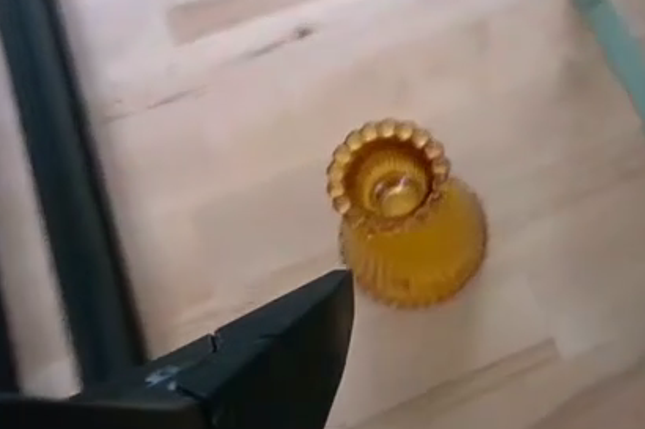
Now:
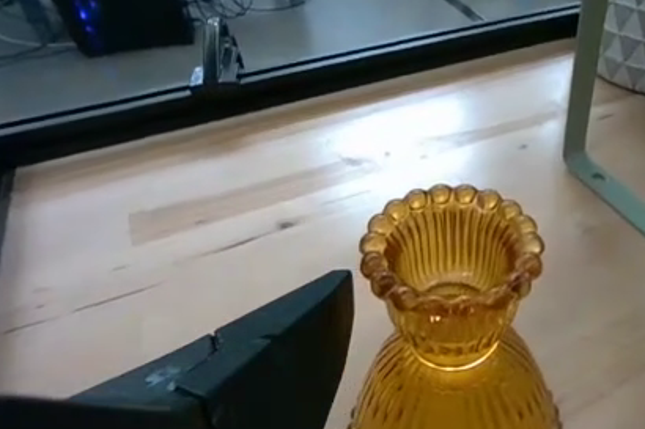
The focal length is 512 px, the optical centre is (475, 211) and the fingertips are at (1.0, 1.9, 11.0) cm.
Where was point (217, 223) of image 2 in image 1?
[245, 25]
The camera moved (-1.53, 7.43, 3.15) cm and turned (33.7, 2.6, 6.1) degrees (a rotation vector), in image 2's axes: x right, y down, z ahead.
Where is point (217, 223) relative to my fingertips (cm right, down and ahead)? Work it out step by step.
Match in image 1: (245, 25)
Lens distortion: small
Without the rotation = (245, 25) rotated by (-33.7, -2.6, -6.1) degrees = (219, 362)
Shift in y = 362 − 223 = 139 px
Pixels from centre = 362 − 211 = 151 px
Depth = (focal length × move down − pixels from centre × move ahead) / shift = (512 × 7.43 − 151 × 3.15) / 139 = (3804.16 − 475.65) / 139 = 3328.51 / 139 = 23.9 cm
Right of the camera = (x − centre x) × depth / focal length = (217 − 475) × 23.9 / 512 = -12.0 cm
Down from the camera = (y − centre y) × depth / focal length = (223 − 211) × 23.9 / 512 = 0.6 cm
From the fingertips = (right, down, depth) − fingertips = (-12.0, 0.6, 23.9) − (1.0, 1.9, 11.0) = (-13.0, -1.3, 12.9) cm
If I closed now, would that point be between the fingertips? no
